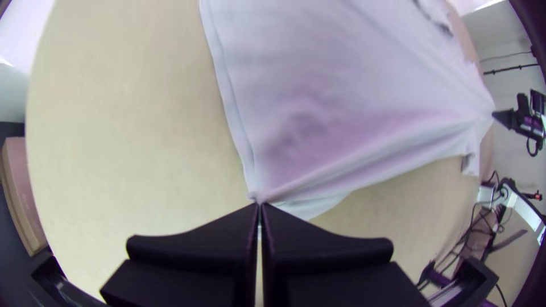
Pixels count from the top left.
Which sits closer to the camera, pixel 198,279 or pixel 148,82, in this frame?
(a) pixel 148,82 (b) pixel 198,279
b
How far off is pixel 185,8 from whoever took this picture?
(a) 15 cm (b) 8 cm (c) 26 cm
a
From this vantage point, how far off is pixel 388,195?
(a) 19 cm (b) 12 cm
a
